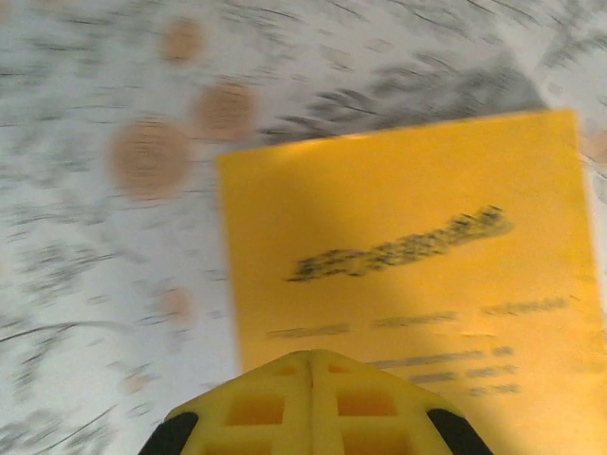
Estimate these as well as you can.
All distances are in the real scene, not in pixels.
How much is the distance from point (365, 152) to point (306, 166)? Approx. 2.3 cm
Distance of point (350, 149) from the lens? Approx. 14.4 cm
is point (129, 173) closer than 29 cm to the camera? Yes
